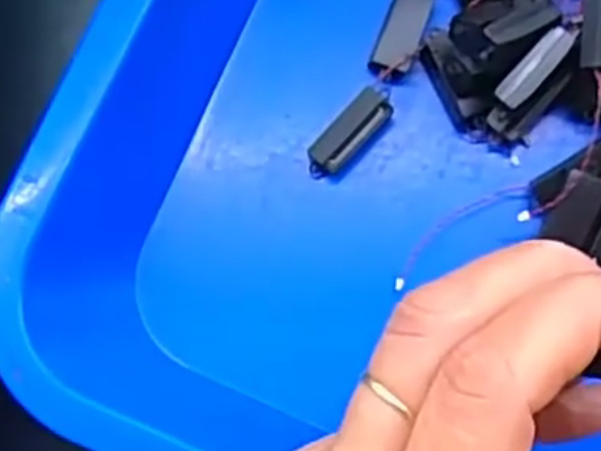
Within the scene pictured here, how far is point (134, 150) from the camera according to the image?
0.920 feet

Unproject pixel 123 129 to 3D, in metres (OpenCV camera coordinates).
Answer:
(-0.049, -0.027, 0.273)

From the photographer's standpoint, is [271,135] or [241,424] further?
[271,135]

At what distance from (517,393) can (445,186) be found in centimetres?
13.1

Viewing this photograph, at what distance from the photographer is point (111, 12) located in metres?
0.266

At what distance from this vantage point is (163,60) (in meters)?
0.280

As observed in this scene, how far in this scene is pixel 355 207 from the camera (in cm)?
29.7

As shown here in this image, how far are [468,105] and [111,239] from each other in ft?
0.365

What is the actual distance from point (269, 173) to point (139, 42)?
0.058 meters

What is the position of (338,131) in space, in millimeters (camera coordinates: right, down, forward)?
(11, -28, 290)

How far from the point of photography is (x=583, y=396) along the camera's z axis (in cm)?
22.5

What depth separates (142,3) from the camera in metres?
0.266

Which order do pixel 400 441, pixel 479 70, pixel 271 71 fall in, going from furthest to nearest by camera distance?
pixel 271 71 → pixel 479 70 → pixel 400 441

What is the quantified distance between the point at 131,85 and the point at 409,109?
0.086 meters

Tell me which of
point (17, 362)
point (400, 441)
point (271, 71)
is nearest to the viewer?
point (400, 441)

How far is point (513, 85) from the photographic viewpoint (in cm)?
27.2

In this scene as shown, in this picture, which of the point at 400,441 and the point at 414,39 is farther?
the point at 414,39

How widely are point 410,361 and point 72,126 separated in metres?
0.124

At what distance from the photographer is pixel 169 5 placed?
0.273 meters

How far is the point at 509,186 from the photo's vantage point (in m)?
0.292

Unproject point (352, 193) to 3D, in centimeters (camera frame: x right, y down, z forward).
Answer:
(1.6, -1.0, 29.8)

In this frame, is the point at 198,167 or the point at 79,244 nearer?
the point at 79,244

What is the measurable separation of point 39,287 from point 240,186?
0.230 ft
